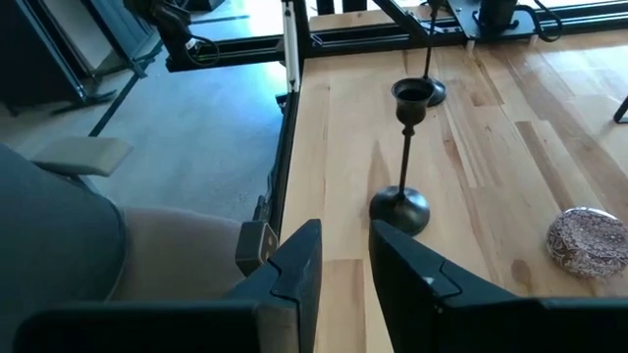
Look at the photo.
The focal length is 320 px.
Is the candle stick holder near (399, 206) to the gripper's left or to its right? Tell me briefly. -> Pretty sure it's right.
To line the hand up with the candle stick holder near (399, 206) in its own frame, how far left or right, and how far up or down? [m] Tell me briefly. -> It's 0.08 metres right and 0.10 metres down.
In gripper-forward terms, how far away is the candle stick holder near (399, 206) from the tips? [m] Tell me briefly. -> Around 0.22 metres forward.
